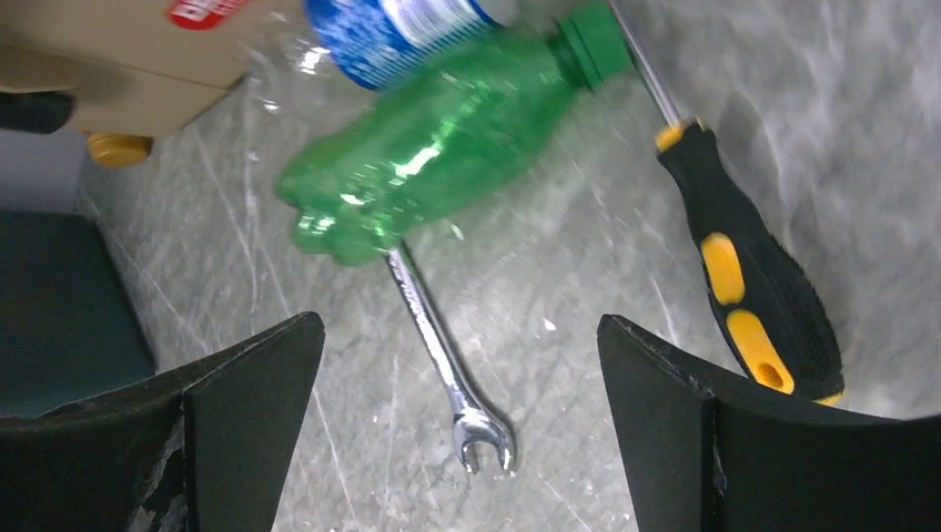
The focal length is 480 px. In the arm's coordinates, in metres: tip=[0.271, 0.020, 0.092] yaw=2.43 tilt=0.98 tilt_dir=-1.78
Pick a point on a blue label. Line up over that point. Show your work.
Blue label: pixel (381, 36)
Where the gripper would land: (573, 297)
Offset right in the image ≈ -0.065 m
Offset up in the image ≈ 0.112 m
Image right, in the arm's axes = (cos(yaw), sin(yaw)) = (cos(2.43), sin(2.43)) = (-0.757, 0.653)
Image up, in the arm's axes = (-sin(yaw), cos(yaw)) = (-0.653, -0.757)
Move = offset right * image right + offset up * image up = -0.065 * (-0.757, 0.653) + 0.112 * (-0.653, -0.757) = (-0.024, -0.127) m
New position = tip + move = (0.271, 0.020) + (-0.024, -0.127) = (0.247, -0.107) m
Length of the move = sqrt((-0.024)^2 + (-0.127)^2) = 0.129 m
Lined up already (within 0.02 m)? 0.129 >= 0.02, so no
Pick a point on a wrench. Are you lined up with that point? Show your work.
Wrench: pixel (478, 426)
Where the gripper would land: (573, 297)
Offset right in the image ≈ -0.048 m
Offset up in the image ≈ -0.067 m
Image right, in the arm's axes = (cos(yaw), sin(yaw)) = (cos(2.43), sin(2.43)) = (-0.757, 0.653)
Image up, in the arm's axes = (-sin(yaw), cos(yaw)) = (-0.653, -0.757)
Move = offset right * image right + offset up * image up = -0.048 * (-0.757, 0.653) + (-0.067) * (-0.653, -0.757) = (0.080, 0.019) m
New position = tip + move = (0.271, 0.020) + (0.080, 0.019) = (0.351, 0.039) m
Length of the move = sqrt(0.080^2 + 0.019^2) = 0.082 m
Lined up (within 0.02 m)? 0.082 >= 0.02, so no
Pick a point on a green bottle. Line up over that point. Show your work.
Green bottle: pixel (452, 135)
Where the gripper would land: (573, 297)
Offset right in the image ≈ -0.030 m
Offset up in the image ≈ 0.067 m
Image right, in the arm's axes = (cos(yaw), sin(yaw)) = (cos(2.43), sin(2.43)) = (-0.757, 0.653)
Image up, in the arm's axes = (-sin(yaw), cos(yaw)) = (-0.653, -0.757)
Move = offset right * image right + offset up * image up = -0.030 * (-0.757, 0.653) + 0.067 * (-0.653, -0.757) = (-0.021, -0.070) m
New position = tip + move = (0.271, 0.020) + (-0.021, -0.070) = (0.250, -0.050) m
Length of the move = sqrt((-0.021)^2 + (-0.070)^2) = 0.073 m
Lined up already (within 0.02 m)? 0.073 >= 0.02, so no
